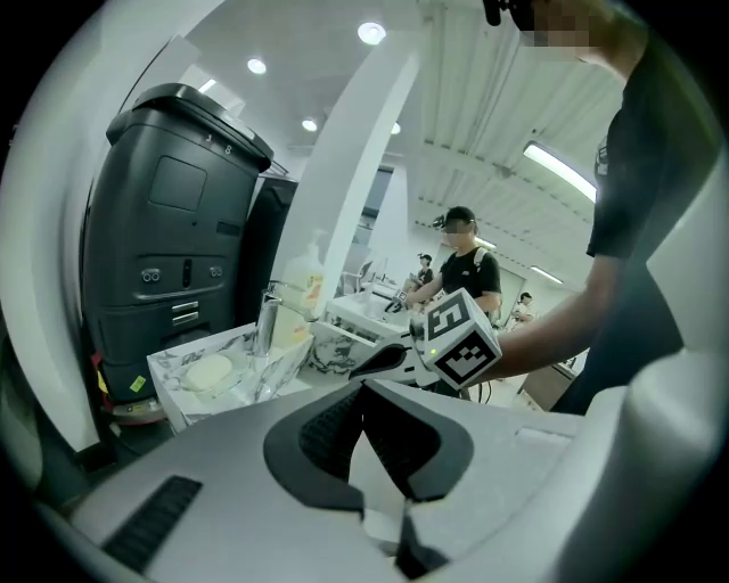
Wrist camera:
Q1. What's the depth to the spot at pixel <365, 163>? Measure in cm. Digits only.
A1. 61.3

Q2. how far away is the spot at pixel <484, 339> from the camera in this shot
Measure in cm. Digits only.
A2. 14.1

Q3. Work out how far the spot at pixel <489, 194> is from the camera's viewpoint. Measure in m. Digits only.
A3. 2.378

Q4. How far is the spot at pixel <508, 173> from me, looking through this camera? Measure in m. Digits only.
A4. 1.643

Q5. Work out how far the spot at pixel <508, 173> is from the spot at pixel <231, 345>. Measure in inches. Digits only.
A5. 122.8

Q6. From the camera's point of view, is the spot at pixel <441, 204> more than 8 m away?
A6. nope

